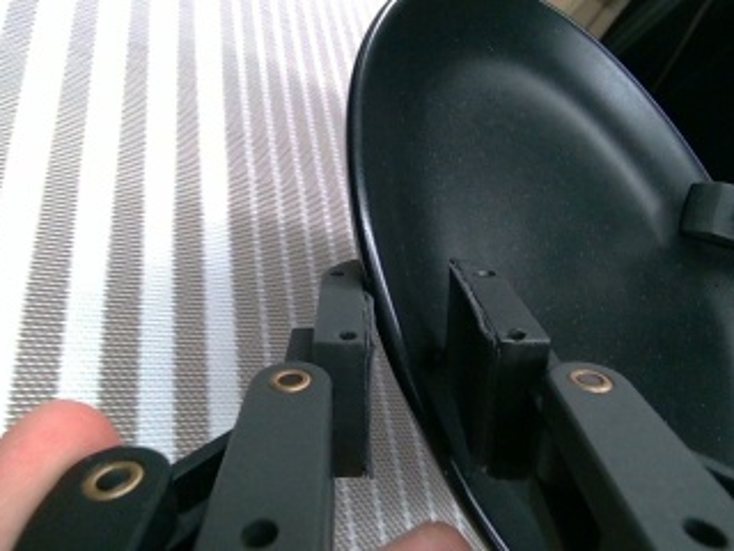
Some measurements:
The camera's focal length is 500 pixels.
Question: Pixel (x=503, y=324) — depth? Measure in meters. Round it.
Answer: about 0.08 m

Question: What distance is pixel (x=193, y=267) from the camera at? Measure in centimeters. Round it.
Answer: about 19 cm

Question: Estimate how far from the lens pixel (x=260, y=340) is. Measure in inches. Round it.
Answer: about 8 in

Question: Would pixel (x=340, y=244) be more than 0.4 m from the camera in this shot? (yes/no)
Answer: no

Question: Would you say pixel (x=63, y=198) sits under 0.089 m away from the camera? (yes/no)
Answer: no

